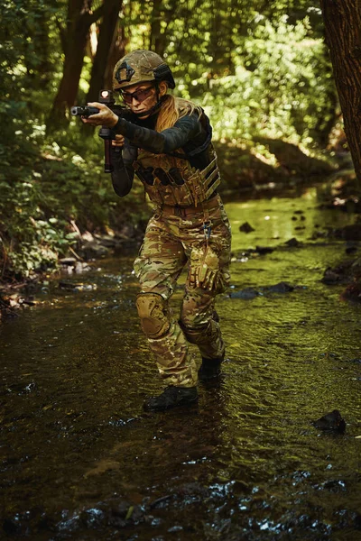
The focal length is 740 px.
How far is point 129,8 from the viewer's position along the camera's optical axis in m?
21.9

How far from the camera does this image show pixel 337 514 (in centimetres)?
317

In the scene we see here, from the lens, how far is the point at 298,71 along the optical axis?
29.2 metres

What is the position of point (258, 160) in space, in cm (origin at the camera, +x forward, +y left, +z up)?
(2361, -248, 348)

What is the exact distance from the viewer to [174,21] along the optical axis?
1880 cm

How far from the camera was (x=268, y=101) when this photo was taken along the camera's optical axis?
94.4 feet

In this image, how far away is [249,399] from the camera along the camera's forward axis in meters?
4.59

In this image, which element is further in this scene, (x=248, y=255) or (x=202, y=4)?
(x=202, y=4)

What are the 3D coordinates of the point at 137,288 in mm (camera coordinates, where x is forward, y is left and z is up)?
(8422, 486, -199)

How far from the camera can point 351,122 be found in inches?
242

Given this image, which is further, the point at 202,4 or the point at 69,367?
the point at 202,4

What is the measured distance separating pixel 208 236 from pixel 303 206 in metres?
11.7

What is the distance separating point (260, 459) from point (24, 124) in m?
8.74

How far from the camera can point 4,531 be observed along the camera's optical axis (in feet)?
10.4

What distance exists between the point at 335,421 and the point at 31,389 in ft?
6.80

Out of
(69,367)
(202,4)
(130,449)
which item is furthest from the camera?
(202,4)

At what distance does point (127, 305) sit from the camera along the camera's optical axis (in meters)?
7.63

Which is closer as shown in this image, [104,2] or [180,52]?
[104,2]

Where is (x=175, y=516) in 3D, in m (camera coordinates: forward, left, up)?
(3.21, 0.02, -1.06)

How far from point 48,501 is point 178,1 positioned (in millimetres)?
14631

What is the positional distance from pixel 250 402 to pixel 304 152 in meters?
23.7

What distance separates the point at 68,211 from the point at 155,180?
636cm

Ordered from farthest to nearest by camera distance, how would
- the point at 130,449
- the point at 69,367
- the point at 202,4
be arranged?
the point at 202,4 → the point at 69,367 → the point at 130,449
